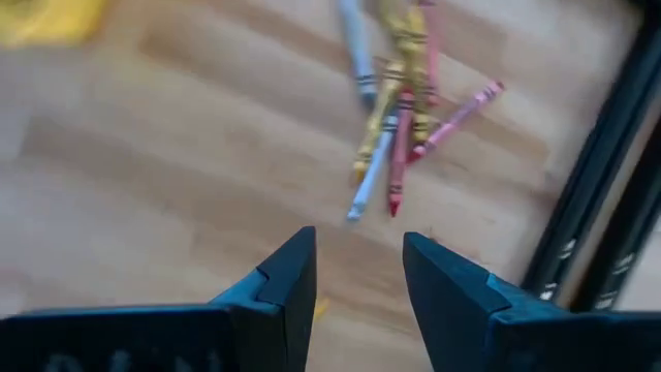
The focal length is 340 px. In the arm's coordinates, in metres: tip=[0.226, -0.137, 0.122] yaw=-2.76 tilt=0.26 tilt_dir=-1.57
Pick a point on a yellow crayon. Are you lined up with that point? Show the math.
Yellow crayon: pixel (394, 75)
Where the gripper would land: (332, 189)
Offset right in the image ~ 0.043 m
Offset up in the image ~ 0.081 m
Image right, in the arm's axes = (cos(yaw), sin(yaw)) = (cos(-2.76), sin(-2.76)) = (-0.928, -0.372)
Image up, in the arm's axes = (-sin(yaw), cos(yaw)) = (0.372, -0.928)
Move = offset right * image right + offset up * image up = 0.043 * (-0.928, -0.372) + 0.081 * (0.372, -0.928) = (-0.010, -0.091) m
Target = tip + move = (0.226, -0.137) + (-0.010, -0.091) = (0.216, -0.228) m
Length of the move = sqrt((-0.010)**2 + (-0.091)**2) = 0.092 m
Lined up (within 0.02 m)? 0.092 >= 0.02, so no
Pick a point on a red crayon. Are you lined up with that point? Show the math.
Red crayon: pixel (398, 164)
Where the gripper would land: (332, 189)
Offset right in the image ~ 0.048 m
Offset up in the image ~ 0.018 m
Image right, in the arm's axes = (cos(yaw), sin(yaw)) = (cos(-2.76), sin(-2.76)) = (-0.928, -0.372)
Image up, in the arm's axes = (-sin(yaw), cos(yaw)) = (0.372, -0.928)
Move = offset right * image right + offset up * image up = 0.048 * (-0.928, -0.372) + 0.018 * (0.372, -0.928) = (-0.038, -0.035) m
Target = tip + move = (0.226, -0.137) + (-0.038, -0.035) = (0.188, -0.172) m
Length of the move = sqrt((-0.038)**2 + (-0.035)**2) = 0.052 m
Lined up (within 0.02 m)? 0.052 >= 0.02, so no
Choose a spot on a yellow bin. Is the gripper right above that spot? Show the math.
Yellow bin: pixel (39, 22)
Where the gripper would land: (332, 189)
Offset right in the image ~ -0.143 m
Offset up in the image ~ 0.090 m
Image right, in the arm's axes = (cos(yaw), sin(yaw)) = (cos(-2.76), sin(-2.76)) = (-0.928, -0.372)
Image up, in the arm's axes = (-sin(yaw), cos(yaw)) = (0.372, -0.928)
Move = offset right * image right + offset up * image up = -0.143 * (-0.928, -0.372) + 0.090 * (0.372, -0.928) = (0.166, -0.030) m
Target = tip + move = (0.226, -0.137) + (0.166, -0.030) = (0.392, -0.167) m
Length of the move = sqrt(0.166**2 + (-0.030)**2) = 0.169 m
Lined up (within 0.02 m)? 0.169 >= 0.02, so no
